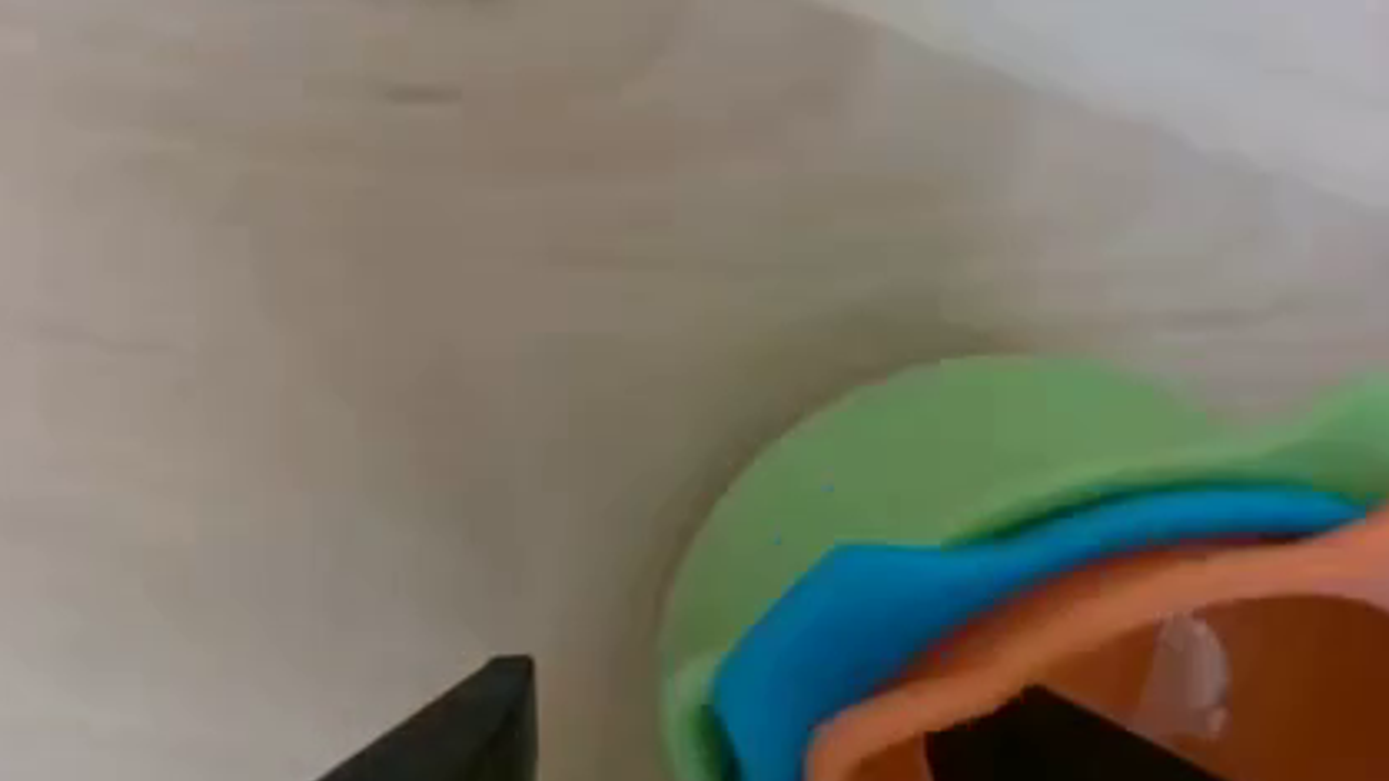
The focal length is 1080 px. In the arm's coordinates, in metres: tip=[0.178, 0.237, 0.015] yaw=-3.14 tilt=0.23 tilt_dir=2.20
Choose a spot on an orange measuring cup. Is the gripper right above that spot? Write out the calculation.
Orange measuring cup: pixel (1320, 726)
Going straight down, the gripper lands at: (732, 697)
Error right in the image ≈ 0.055 m
Error up in the image ≈ 0.001 m
Image right, in the arm's axes = (cos(yaw), sin(yaw)) = (cos(-3.14), sin(-3.14)) = (-1.000, -0.002)
Image up, in the arm's axes = (-sin(yaw), cos(yaw)) = (0.002, -1.000)
Move = error right * image right + error up * image up = 0.055 * (-1.000, -0.002) + 0.001 * (0.002, -1.000) = (-0.055, -0.001) m
New position = tip + move = (0.178, 0.237) + (-0.055, -0.001) = (0.123, 0.236) m
Distance to move = sqrt((-0.055)^2 + (-0.001)^2) = 0.055 m
Lined up (within 0.02 m)? 0.055 >= 0.02, so no
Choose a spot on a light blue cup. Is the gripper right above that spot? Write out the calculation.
Light blue cup: pixel (882, 599)
Going straight down, the gripper lands at: (732, 697)
Error right in the image ≈ 0.005 m
Error up in the image ≈ 0.026 m
Image right, in the arm's axes = (cos(yaw), sin(yaw)) = (cos(-3.14), sin(-3.14)) = (-1.000, -0.002)
Image up, in the arm's axes = (-sin(yaw), cos(yaw)) = (0.002, -1.000)
Move = error right * image right + error up * image up = 0.005 * (-1.000, -0.002) + 0.026 * (0.002, -1.000) = (-0.005, -0.026) m
New position = tip + move = (0.178, 0.237) + (-0.005, -0.026) = (0.173, 0.211) m
Distance to move = sqrt((-0.005)^2 + (-0.026)^2) = 0.026 m
Lined up (within 0.02 m)? 0.026 >= 0.02, so no
